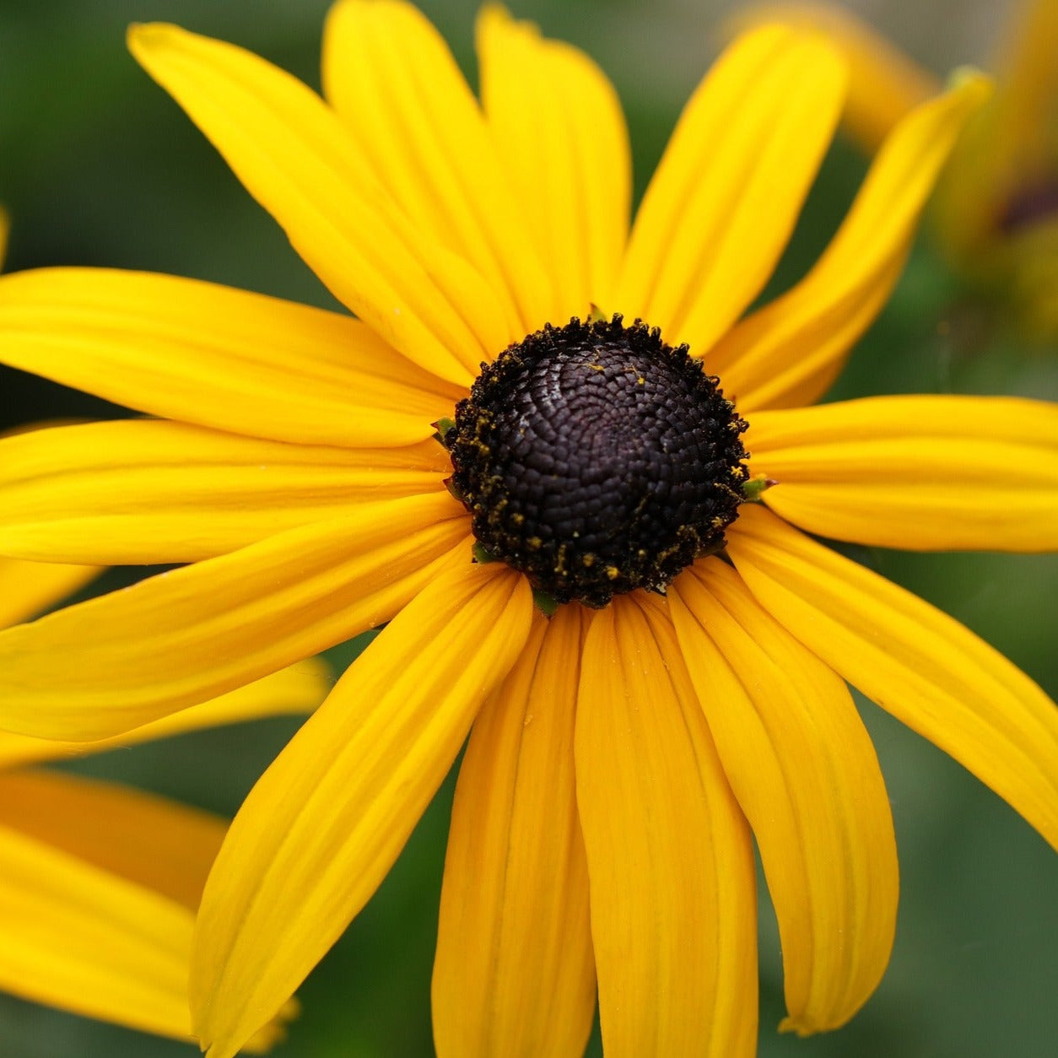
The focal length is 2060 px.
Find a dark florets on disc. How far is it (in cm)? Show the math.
Position in the image: (598, 461)
Endpoints: (448, 431), (740, 488)
Size in the image = sqrt((740 - 448)**2 + (488 - 431)**2) = 298 px
Actual size ~ 1.6 cm
Distance = focal length * actual size / size in the image = 2060 * 1.6 / 298 = 11.1 cm
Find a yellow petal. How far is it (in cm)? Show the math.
Position in the image: (796, 791)
Endpoints: (715, 558), (859, 1007)
Size in the image = sqrt((859 - 715)**2 + (1007 - 558)**2) = 472 px
Actual size ~ 2.5 cm
Distance = focal length * actual size / size in the image = 2060 * 2.5 / 472 = 10.9 cm
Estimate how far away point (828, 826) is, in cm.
10.9
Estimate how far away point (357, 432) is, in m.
0.11
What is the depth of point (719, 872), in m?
0.11
